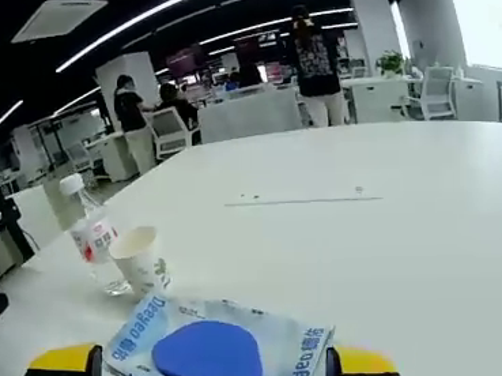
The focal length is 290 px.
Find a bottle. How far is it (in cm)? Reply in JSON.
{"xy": [93, 232], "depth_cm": 34.7}
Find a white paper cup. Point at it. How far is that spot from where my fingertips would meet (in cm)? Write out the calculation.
Where the fingertips would meet: at (234, 341), depth: about 12.8 cm
White paper cup: at (135, 252), depth: about 34.6 cm
Forward = object depth - fingertip depth = 34.6 - 12.8 = 21.8 cm
Right of the fingertips: about -10.4 cm
Down from the fingertips: about -2.0 cm
Straight-line distance = sqrt(forward^2 + right^2 + down^2) = sqrt(21.8^2 + (-10.4)^2 + (-2.0)^2) = 24.2 cm
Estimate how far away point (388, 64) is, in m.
2.493
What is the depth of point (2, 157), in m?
4.178
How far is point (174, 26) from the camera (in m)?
4.452
